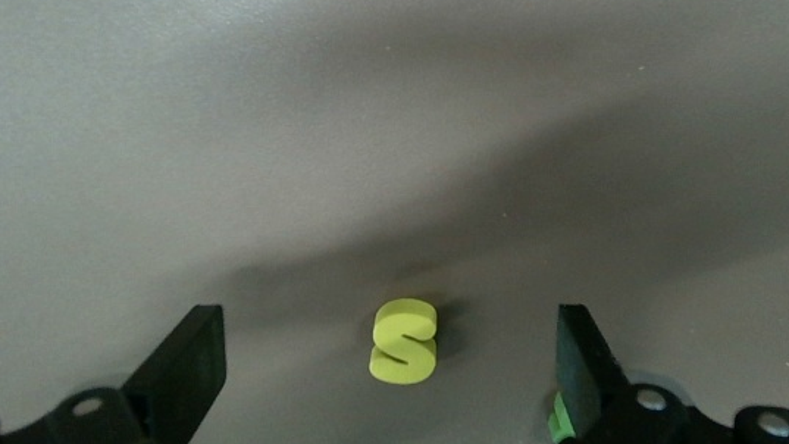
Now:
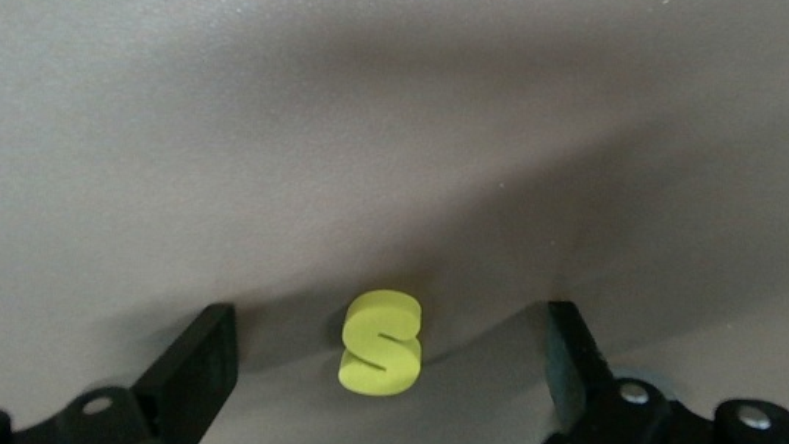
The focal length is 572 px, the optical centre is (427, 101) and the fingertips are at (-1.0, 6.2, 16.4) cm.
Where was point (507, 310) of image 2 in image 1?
[515, 310]
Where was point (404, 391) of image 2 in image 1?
[423, 381]
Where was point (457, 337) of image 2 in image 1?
[467, 337]
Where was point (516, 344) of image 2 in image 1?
[523, 342]
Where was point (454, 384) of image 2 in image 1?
[464, 375]
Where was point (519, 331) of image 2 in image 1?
[526, 329]
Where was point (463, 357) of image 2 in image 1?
[475, 353]
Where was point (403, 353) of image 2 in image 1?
[422, 351]
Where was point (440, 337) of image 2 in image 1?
[452, 337]
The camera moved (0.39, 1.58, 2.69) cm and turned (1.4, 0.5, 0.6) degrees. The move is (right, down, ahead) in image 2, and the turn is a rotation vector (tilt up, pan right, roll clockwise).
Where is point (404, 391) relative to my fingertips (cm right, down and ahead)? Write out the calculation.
Same point in image 1: (423, 381)
Lens distortion: small
With the camera's turn undone = (423, 381) rotated by (-1.4, -0.5, -0.6) degrees = (421, 399)
Parallax in x = 421 - 404 = 17 px
Pixels from centre = 421 - 427 = -6 px
Depth = (focal length × move right - pixels from centre × move ahead) / parallax = (572 × 0.39 - (-6) × 2.69) / 17 = (223.08 - (-16.14)) / 17 = 239.22 / 17 = 14.1 cm
Right of the camera = (x - centre x) × depth / focal length = (404 - 427) × 14.1 / 572 = -0.6 cm
Down from the camera = (y - centre y) × depth / focal length = (391 - 101) × 14.1 / 572 = 7.1 cm
From the fingertips = (right, down, depth) - fingertips = (-0.6, 7.1, 14.1) - (-1.0, 6.2, 16.4) = (0.4, 0.9, -2.3) cm
Would the fingertips close on that exact spot? yes
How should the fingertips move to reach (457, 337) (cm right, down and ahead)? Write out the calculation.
Same point in image 1: (467, 337)
Lens distortion: small
With the camera's turn undone = (467, 337) rotated by (-1.4, -0.5, -0.6) degrees = (465, 353)
Parallax in y = 353 - 337 = 16 px
Pixels from centre = 353 - 101 = 252 px
Depth = (focal length × move down - pixels from centre × move ahead) / parallax = (572 × 1.58 - 252 × 2.69) / 16 = (903.76 - 677.88) / 16 = 225.88 / 16 = 14.1 cm
Right of the camera = (x - centre x) × depth / focal length = (457 - 427) × 14.1 / 572 = 0.7 cm
Down from the camera = (y - centre y) × depth / focal length = (337 - 101) × 14.1 / 572 = 5.8 cm
From the fingertips = (right, down, depth) - fingertips = (0.7, 5.8, 14.1) - (-1.0, 6.2, 16.4) = (1.7, -0.4, -2.3) cm
Would the fingertips close on that exact spot? yes
